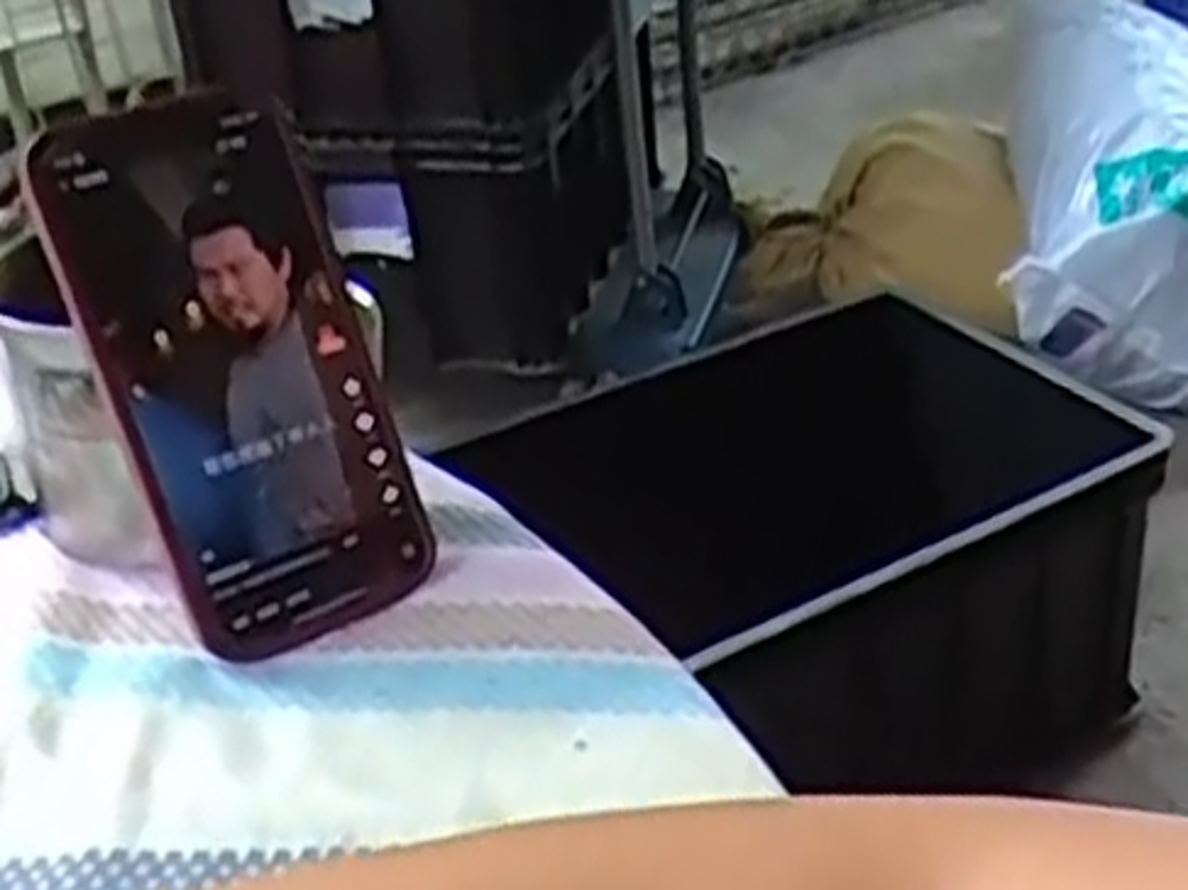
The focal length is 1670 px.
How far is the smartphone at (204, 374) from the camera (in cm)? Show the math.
Edges: (138, 106), (345, 627)
True span across the line of sight ≈ 16.4 cm
Apparent span = √((345 − 138)² + (627 − 106)²) = 561 px
Depth = focal length × true span / apparent span = 1670 × 16.4 / 561 = 48.8 cm
